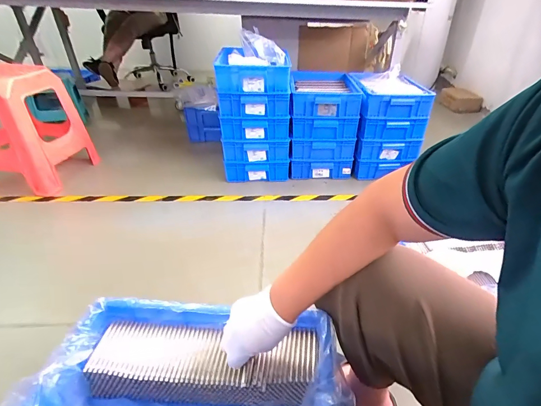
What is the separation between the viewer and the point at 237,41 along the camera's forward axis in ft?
6.203

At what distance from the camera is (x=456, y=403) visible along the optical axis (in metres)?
0.357

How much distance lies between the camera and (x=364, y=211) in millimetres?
396

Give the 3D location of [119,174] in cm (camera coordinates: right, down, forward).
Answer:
(-64.9, -12.6, 149.0)

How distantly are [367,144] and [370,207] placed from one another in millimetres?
1111

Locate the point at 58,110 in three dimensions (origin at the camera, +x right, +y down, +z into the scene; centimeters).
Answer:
(-106.5, -46.8, 176.3)

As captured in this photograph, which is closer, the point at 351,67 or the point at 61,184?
the point at 61,184

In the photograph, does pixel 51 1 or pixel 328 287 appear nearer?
pixel 328 287

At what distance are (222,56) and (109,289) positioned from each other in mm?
958

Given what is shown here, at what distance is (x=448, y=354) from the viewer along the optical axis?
36.4 cm

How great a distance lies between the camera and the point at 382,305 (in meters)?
0.408

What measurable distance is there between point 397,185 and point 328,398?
0.300 metres

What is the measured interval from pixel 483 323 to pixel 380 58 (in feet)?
5.986

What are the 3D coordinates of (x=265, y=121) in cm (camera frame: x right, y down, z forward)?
(-1.5, -33.5, 133.6)

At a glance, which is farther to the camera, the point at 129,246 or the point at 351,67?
the point at 351,67

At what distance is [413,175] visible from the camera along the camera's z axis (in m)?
0.333

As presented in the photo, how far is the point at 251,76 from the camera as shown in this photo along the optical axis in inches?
48.65

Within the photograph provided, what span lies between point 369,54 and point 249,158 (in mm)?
1231

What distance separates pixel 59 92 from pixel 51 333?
913 mm

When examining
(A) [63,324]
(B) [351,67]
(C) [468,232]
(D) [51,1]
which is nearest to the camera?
(C) [468,232]

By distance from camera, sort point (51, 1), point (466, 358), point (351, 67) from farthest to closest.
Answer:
point (351, 67), point (51, 1), point (466, 358)

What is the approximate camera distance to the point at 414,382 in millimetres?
416

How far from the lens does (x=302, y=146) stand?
55.71 inches
